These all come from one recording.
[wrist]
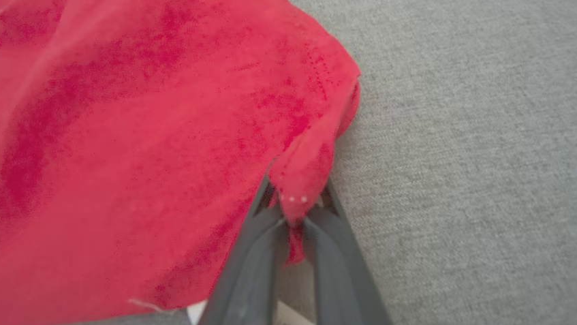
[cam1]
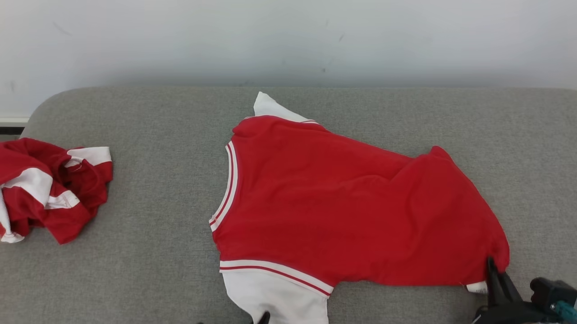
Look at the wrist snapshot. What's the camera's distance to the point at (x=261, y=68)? Roughly 13.7 centimetres.
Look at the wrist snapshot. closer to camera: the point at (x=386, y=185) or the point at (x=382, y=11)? The point at (x=386, y=185).
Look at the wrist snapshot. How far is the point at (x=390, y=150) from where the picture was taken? Roughly 12.3 centimetres.
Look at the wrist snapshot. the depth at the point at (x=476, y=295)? Roughly 9.2 centimetres.
